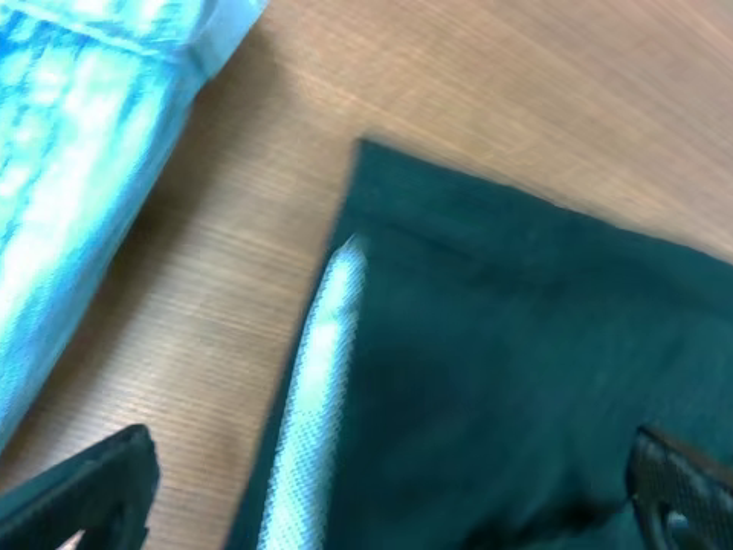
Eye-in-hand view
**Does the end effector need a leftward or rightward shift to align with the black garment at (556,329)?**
My answer: right.

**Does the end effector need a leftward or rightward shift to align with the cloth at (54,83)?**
My answer: left.

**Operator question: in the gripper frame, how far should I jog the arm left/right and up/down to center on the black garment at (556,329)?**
The gripper should go 6.9cm right and 4.2cm down.

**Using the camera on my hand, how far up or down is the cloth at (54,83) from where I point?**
Should be 6.3cm up.

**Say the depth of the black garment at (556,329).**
21.3cm.

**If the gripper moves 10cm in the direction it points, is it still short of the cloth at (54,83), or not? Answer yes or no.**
no

